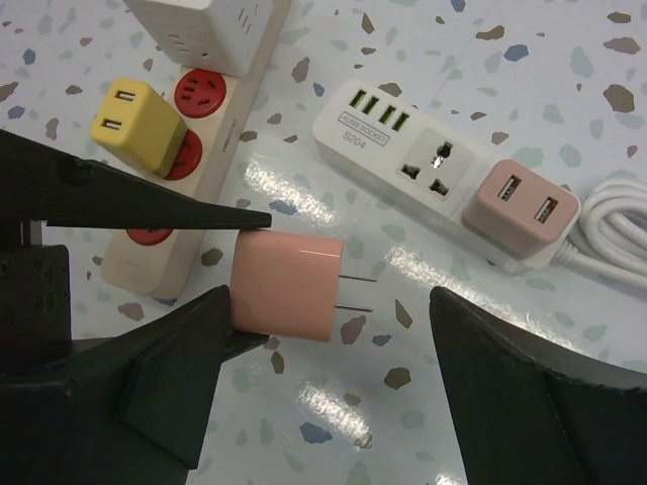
30mm of clearance, enough for the cream power strip at (475, 196)? Answer: No
From where this photo was taken, how far away is the yellow plug at (137, 126)? Reply in plain English. Answer: The depth at the yellow plug at (137, 126) is 215mm.
Guess how far the cream power strip at (475, 196) is from the lens. Reply in plain English. Answer: Along the camera's viewing axis, the cream power strip at (475, 196) is 180mm out.
